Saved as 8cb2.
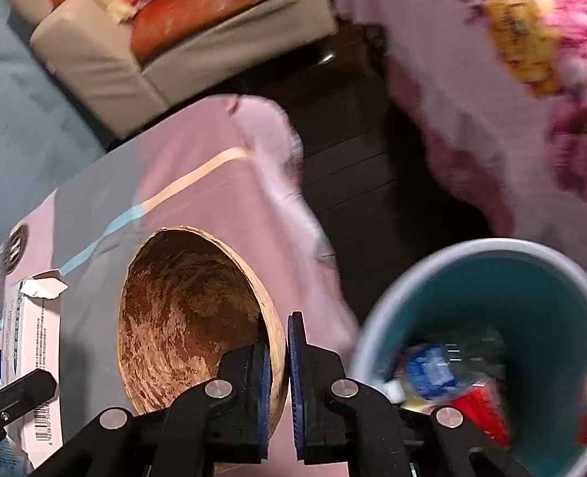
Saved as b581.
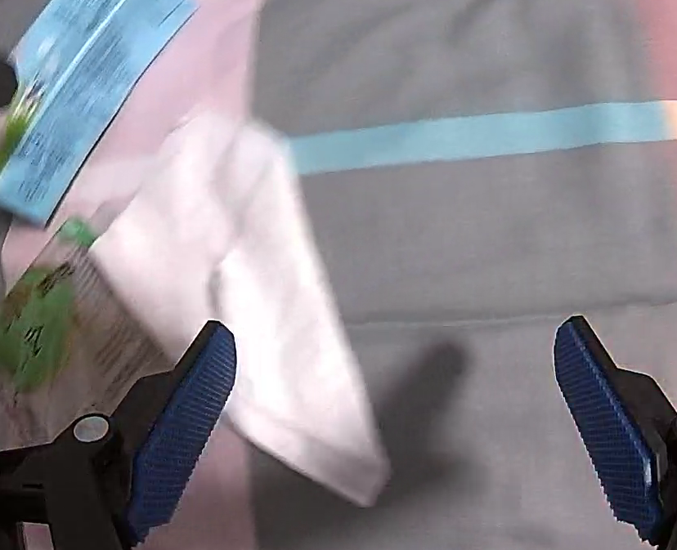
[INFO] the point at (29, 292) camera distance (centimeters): 16.5
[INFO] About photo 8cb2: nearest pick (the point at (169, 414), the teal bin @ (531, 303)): point at (169, 414)
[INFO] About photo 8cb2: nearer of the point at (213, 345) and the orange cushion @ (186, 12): point at (213, 345)
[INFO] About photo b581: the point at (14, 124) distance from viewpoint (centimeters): 16.4
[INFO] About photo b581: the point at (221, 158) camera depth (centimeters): 18.6
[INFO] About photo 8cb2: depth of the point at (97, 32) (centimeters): 77.8
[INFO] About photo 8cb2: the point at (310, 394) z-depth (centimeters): 7.6
